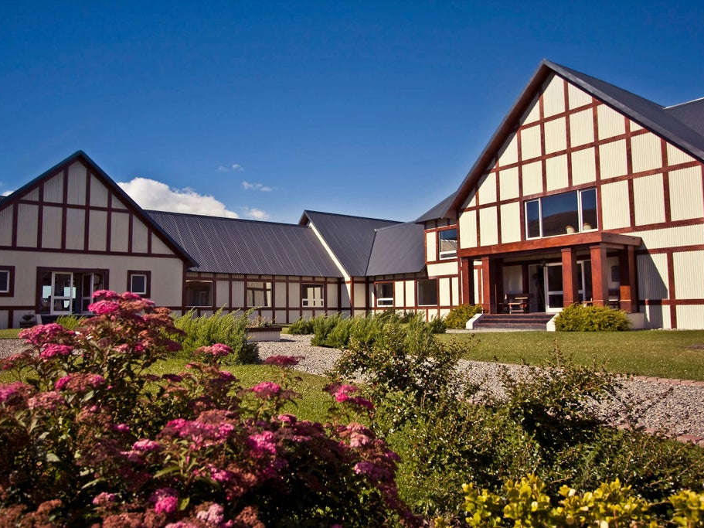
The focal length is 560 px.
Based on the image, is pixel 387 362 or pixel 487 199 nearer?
pixel 387 362

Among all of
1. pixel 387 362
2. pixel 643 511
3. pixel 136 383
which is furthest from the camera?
pixel 387 362

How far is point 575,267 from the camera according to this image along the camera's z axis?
65.1 ft

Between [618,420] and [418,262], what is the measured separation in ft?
75.5

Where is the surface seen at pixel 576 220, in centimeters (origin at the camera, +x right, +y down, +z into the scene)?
(854, -165, 2165)

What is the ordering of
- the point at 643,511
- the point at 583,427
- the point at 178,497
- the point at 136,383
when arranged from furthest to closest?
the point at 583,427 → the point at 136,383 → the point at 643,511 → the point at 178,497

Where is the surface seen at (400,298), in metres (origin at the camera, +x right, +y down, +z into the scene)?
(2.58, 1.81, 29.91)

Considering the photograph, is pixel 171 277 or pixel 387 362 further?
pixel 171 277

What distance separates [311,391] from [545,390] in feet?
13.5

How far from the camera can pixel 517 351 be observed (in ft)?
40.9

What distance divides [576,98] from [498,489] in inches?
829

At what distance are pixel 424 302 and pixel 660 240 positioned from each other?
11890mm

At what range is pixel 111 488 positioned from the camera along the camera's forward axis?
7.38 ft

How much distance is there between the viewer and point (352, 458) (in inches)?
97.9

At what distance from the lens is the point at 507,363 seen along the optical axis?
35.2 ft

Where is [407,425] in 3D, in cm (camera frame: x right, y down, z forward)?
(44, 128, 447)

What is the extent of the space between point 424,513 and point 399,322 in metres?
9.83

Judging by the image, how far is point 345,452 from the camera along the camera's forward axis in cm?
247

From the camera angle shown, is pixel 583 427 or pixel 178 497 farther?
pixel 583 427

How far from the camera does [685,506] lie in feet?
7.42

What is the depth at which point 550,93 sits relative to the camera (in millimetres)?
22463

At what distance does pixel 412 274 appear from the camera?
29.3 metres

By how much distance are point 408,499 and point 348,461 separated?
1566 millimetres
